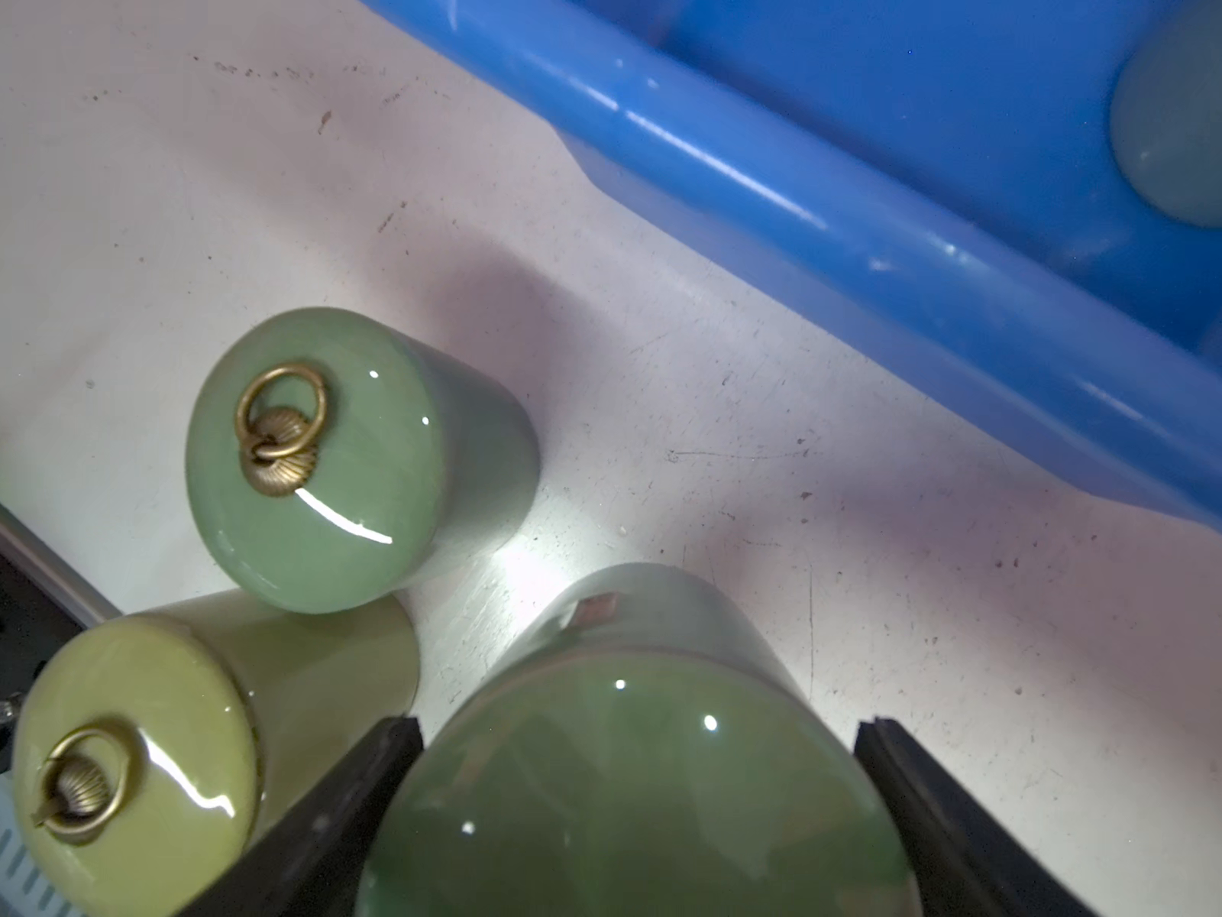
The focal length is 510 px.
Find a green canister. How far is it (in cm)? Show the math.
Position in the image: (363, 456)
Edge pixels: (297, 310), (407, 583)
Span in the image = sqrt((407 - 297)^2 + (583 - 310)^2) = 294 px
Real span: about 7.6 cm
Distance = focal length * real span / span in the image = 510 * 7.6 / 294 = 13.2 cm
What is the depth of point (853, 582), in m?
0.205
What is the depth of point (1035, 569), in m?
0.198
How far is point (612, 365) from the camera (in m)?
0.218
